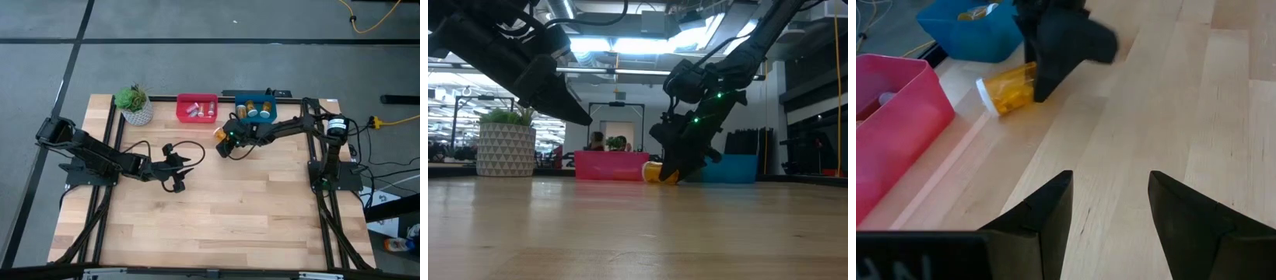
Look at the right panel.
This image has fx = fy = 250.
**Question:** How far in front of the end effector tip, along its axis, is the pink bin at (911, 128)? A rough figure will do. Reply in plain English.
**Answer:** In the gripper's forward direction, the gap from the tips to the pink bin at (911, 128) measures 6 in.

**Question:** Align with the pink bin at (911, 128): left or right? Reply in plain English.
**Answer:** Relative to my fingers, the pink bin at (911, 128) is on my left.

